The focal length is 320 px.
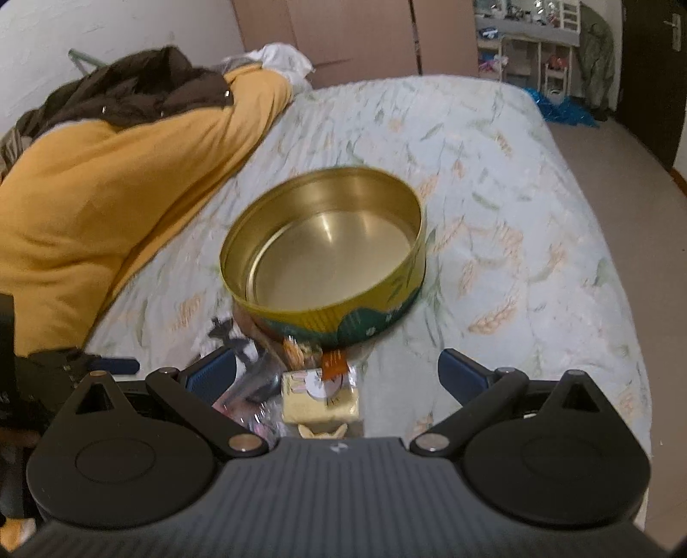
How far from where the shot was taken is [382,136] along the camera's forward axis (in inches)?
25.25

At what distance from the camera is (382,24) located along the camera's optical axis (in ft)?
5.453

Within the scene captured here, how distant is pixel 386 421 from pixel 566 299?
251 mm

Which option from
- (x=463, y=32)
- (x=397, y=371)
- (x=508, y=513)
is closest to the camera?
(x=508, y=513)

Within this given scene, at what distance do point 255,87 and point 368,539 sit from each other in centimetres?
90.9

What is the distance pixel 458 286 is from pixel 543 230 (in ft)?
0.546

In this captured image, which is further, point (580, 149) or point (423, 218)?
point (580, 149)

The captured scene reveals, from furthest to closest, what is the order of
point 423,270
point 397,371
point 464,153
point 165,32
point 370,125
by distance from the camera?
point 165,32 → point 370,125 → point 464,153 → point 423,270 → point 397,371

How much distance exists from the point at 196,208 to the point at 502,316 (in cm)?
57.2

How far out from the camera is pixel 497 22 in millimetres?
1501

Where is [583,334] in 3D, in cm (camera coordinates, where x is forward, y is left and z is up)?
(27.2, -26.7, -6.7)

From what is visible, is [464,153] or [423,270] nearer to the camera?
[423,270]

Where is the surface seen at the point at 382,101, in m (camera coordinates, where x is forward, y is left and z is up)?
(0.747, -0.111, 0.450)

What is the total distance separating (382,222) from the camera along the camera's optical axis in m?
0.460

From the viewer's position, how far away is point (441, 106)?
26.77 inches

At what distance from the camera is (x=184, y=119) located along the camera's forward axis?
21.72 inches

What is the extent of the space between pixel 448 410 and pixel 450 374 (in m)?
0.206

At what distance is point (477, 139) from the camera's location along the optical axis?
1.868 feet

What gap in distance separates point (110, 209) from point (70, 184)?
95mm

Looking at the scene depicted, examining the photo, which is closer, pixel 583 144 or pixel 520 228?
pixel 520 228

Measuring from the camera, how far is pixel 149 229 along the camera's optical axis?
0.545 meters

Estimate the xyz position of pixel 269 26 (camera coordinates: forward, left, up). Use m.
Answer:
(1.876, 0.539, 1.899)

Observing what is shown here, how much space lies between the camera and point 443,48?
5.394 feet
